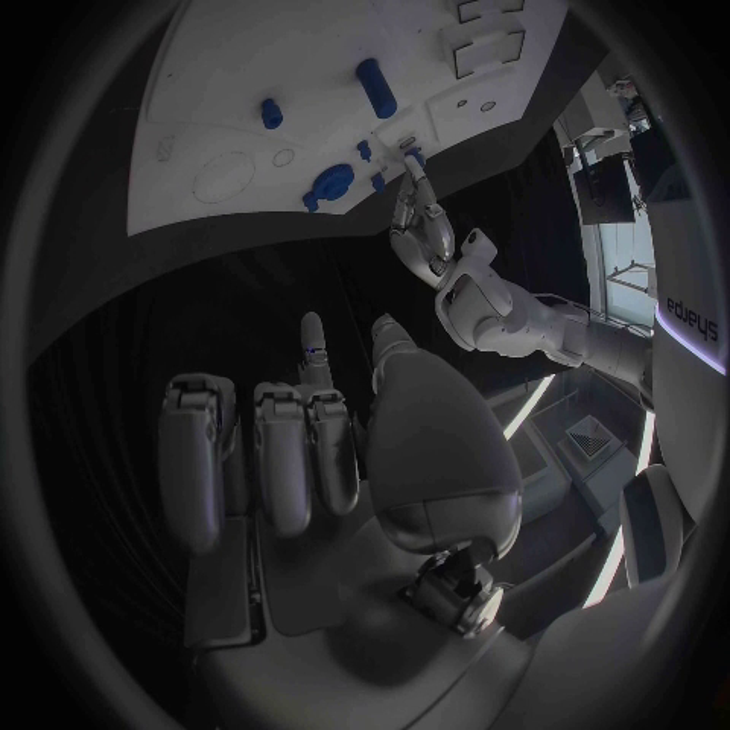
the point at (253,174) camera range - 15.6 cm
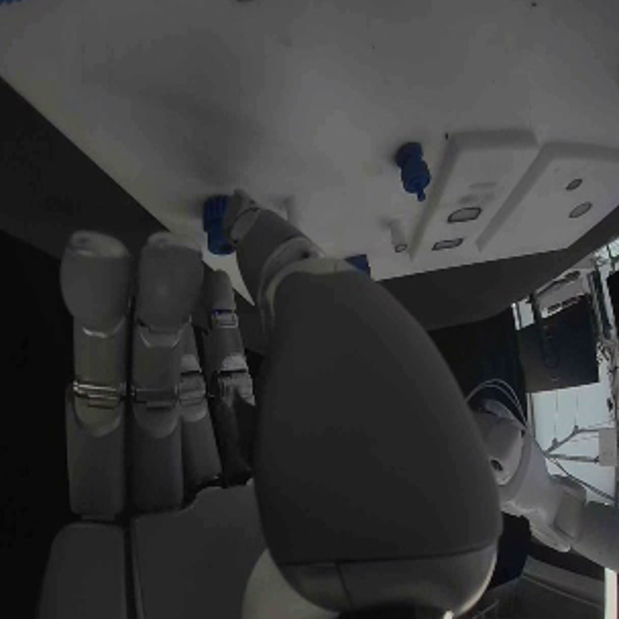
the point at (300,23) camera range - 6.7 cm
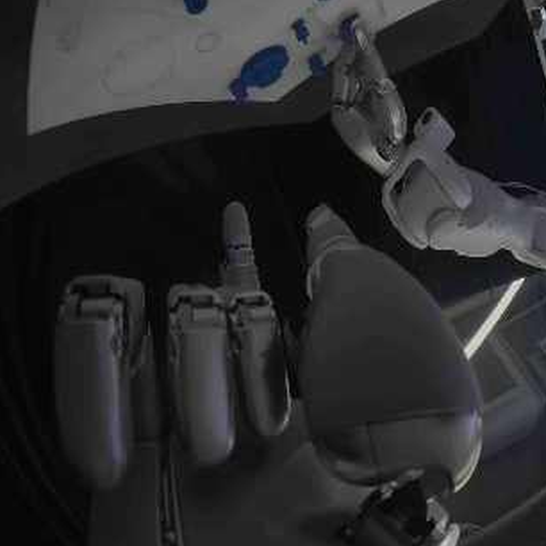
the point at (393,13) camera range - 22.1 cm
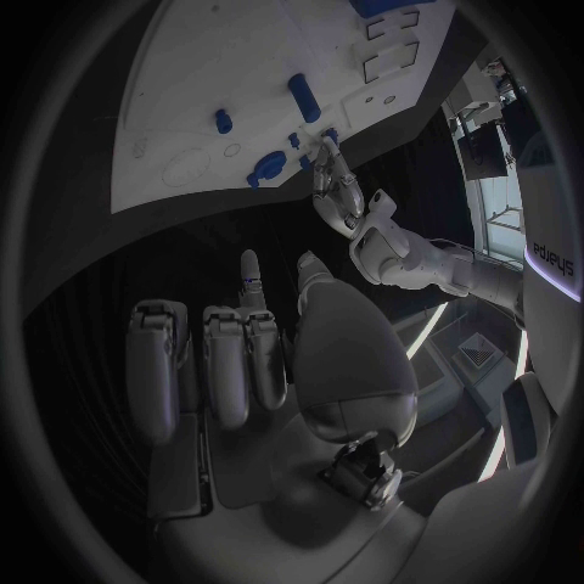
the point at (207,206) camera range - 29.6 cm
